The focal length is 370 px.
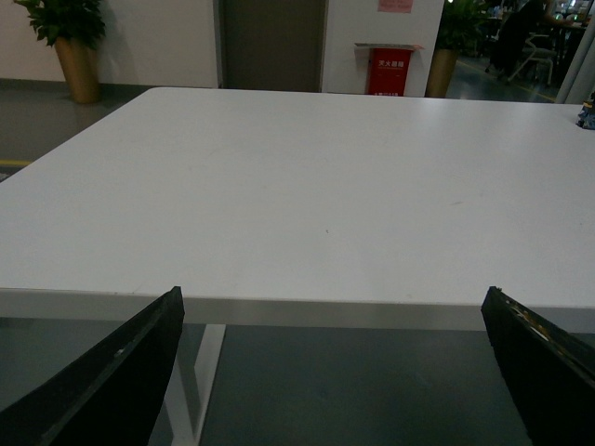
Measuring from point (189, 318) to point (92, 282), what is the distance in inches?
2.86

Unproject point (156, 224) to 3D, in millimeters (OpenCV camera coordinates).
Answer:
(-124, -4, 326)

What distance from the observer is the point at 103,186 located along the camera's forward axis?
0.39 m

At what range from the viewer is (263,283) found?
0.26 metres

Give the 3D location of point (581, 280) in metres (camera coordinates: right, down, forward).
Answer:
(0.216, 0.039, 0.279)

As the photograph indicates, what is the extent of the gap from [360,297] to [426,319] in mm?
49

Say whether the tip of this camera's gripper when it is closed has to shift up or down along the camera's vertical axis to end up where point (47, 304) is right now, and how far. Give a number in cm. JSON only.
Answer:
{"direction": "down", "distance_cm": 3.1}

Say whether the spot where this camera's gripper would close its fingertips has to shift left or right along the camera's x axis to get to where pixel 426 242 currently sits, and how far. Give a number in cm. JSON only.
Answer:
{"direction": "right", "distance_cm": 10.1}

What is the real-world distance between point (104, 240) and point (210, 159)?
0.19 meters

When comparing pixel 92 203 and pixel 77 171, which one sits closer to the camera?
pixel 92 203

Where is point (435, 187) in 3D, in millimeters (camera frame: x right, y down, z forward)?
(155, -46, 416)

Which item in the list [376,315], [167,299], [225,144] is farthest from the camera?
[225,144]

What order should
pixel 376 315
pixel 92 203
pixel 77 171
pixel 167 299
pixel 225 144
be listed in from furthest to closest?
pixel 225 144 > pixel 77 171 > pixel 92 203 > pixel 376 315 > pixel 167 299

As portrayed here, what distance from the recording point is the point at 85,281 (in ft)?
0.85

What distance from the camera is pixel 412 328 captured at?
260mm

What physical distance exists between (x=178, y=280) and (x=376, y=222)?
0.594 feet

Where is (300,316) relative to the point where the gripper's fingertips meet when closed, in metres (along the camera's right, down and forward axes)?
(-0.007, 0.039, 0.153)

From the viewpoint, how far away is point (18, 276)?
261 millimetres

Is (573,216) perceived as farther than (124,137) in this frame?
No

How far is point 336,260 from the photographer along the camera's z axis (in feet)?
0.95

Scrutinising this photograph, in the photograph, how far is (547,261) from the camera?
11.72 inches

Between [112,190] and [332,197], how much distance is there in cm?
22.7

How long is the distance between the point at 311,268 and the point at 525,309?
0.20m

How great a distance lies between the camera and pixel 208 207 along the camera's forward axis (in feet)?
1.17

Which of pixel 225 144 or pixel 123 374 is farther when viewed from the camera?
pixel 225 144

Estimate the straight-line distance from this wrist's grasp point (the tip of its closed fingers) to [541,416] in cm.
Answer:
5.3

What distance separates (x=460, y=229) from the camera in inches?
13.22
